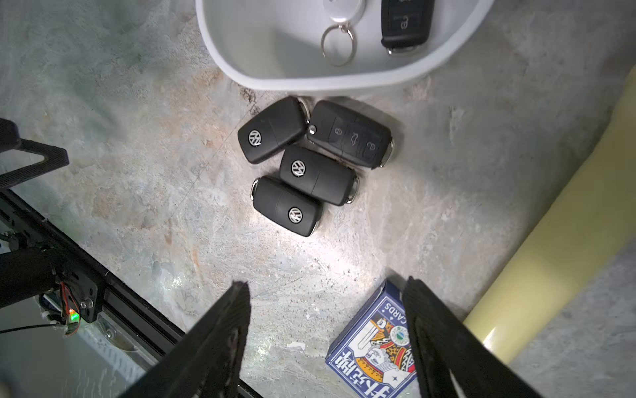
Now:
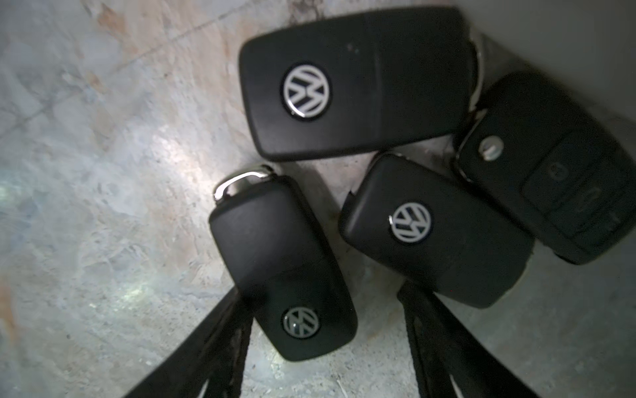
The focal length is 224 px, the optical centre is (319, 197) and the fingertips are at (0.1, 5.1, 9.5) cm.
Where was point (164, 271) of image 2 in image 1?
[238, 224]
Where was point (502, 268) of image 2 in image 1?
[338, 175]
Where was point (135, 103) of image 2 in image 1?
[219, 165]
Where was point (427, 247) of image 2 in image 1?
[307, 175]
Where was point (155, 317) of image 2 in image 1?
[240, 247]
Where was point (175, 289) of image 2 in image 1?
[244, 231]
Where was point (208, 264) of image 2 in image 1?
[252, 217]
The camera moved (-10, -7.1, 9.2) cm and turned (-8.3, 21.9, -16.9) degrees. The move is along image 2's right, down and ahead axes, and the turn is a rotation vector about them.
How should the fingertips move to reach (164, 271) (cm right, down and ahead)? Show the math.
Same point in image 1: (238, 224)
Lens distortion: small
With the camera's turn undone = (238, 224) rotated by (8.3, -21.9, 16.9) degrees = (119, 148)
Parallax in y = 148 - 271 = -123 px
Pixels from centre = 148 - 197 = -49 px
Depth = (focal length × move down - pixels from centre × move ahead) / parallax = (224 × (-7.1) - (-49) × 9.2) / (-123) = (-1590.4 - (-450.8)) / (-123) = -1139.6 / (-123) = 9.3 cm
Right of the camera ≈ -6.5 cm
Down from the camera ≈ 2.8 cm
From the fingertips = (right, down, depth) - fingertips = (-6.5, 2.8, 9.3) - (0.1, 5.1, 9.5) = (-6.6, -2.3, -0.2) cm
Would closing now pinch that exact spot? no
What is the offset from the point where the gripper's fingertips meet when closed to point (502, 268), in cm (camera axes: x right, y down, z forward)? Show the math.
Same point in image 1: (338, 175)
Lens distortion: small
With the camera's turn undone = (338, 175) rotated by (8.3, -21.9, 16.9) degrees = (262, 134)
Parallax in x = 262 - 502 = -240 px
Pixels from centre = 262 - 319 = -57 px
Depth = (focal length × move right - pixels from centre × move ahead) / parallax = (224 × (-10) - (-57) × 9.2) / (-240) = (-2240 - (-524.4)) / (-240) = -1715.6 / (-240) = 7.1 cm
Right of the camera ≈ 5.7 cm
Down from the camera ≈ 2.1 cm
From the fingertips = (right, down, depth) - fingertips = (5.7, 2.1, 7.1) - (0.1, 5.1, 9.5) = (5.6, -3.0, -2.4) cm
Would closing now pinch that exact spot? no
